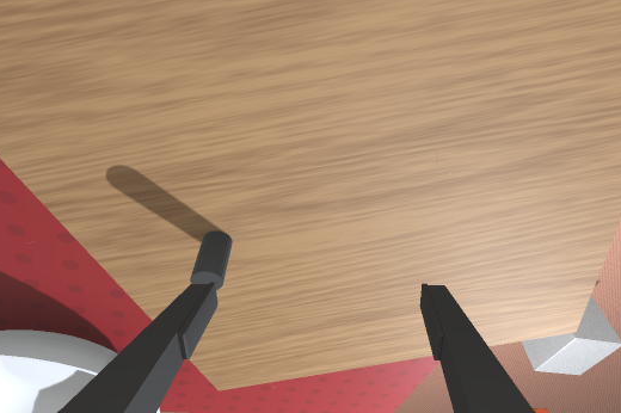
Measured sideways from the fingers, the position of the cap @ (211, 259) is 69 mm left.
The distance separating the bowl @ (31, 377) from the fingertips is 340 mm.
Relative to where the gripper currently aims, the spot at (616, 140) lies 159 mm right and 25 mm up.
